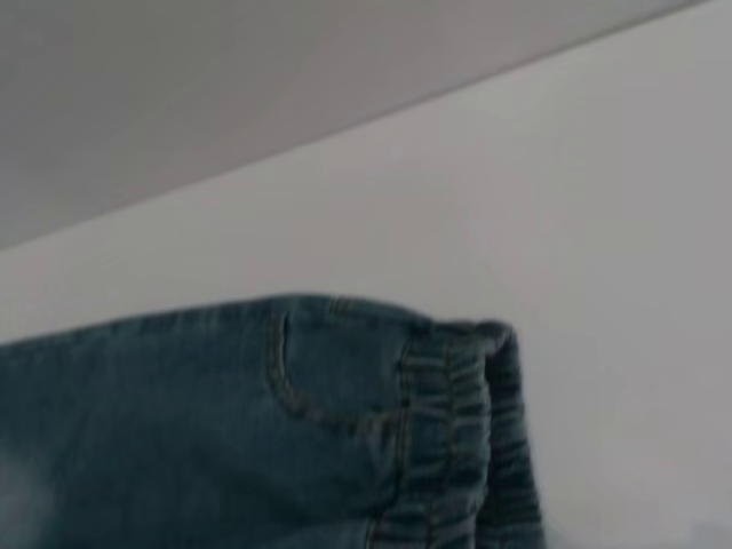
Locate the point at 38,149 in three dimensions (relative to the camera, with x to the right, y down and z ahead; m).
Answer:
(-0.219, -0.083, 0.456)

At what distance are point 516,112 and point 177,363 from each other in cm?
25.8

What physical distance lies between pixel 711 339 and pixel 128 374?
1.038 ft

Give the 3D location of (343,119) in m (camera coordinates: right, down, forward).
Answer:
(-0.021, -0.108, 0.477)

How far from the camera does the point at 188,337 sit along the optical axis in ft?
1.369

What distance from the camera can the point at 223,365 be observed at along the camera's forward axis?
0.394m

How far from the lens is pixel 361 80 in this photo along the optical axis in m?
0.448

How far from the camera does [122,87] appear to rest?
0.423 meters

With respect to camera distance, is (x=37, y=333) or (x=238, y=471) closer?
(x=238, y=471)

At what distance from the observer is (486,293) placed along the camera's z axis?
0.369m

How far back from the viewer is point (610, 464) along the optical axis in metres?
0.299

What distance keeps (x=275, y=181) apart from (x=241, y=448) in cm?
19.9

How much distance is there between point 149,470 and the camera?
0.372 metres

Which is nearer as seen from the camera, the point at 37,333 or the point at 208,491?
the point at 208,491

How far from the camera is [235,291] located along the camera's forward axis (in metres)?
0.436

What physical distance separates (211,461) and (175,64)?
230 mm

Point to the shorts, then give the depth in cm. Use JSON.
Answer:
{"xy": [480, 459], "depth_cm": 30.3}
